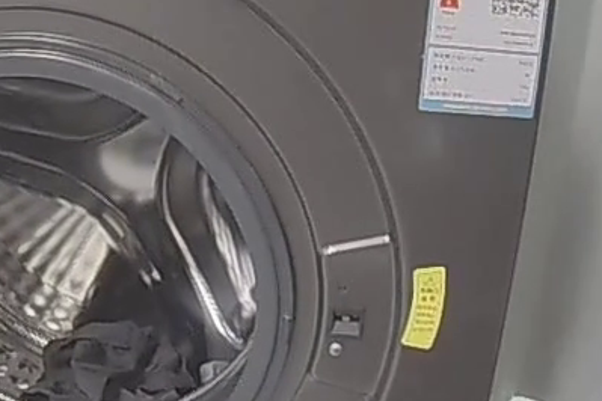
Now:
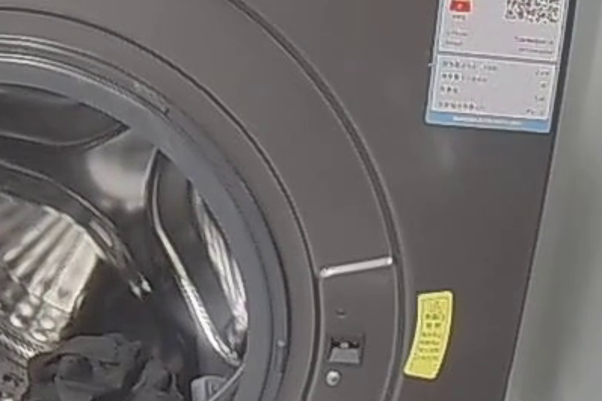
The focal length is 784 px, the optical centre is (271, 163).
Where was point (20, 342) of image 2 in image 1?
[34, 331]
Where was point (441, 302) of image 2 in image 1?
[435, 276]
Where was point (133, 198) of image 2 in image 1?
[143, 190]
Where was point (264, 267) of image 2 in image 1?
[270, 245]
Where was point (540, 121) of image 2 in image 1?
[524, 108]
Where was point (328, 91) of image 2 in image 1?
[328, 81]
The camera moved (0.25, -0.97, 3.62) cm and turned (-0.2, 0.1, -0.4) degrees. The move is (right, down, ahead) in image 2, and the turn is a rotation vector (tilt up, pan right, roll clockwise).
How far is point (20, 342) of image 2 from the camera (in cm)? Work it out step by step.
Same point in image 1: (34, 331)
Lens distortion: too large to triangulate
Depth by eye ≈ 55.6 cm
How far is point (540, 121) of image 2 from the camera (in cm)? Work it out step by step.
Same point in image 1: (524, 108)
Lens distortion: too large to triangulate
Depth by eye ≈ 39.4 cm
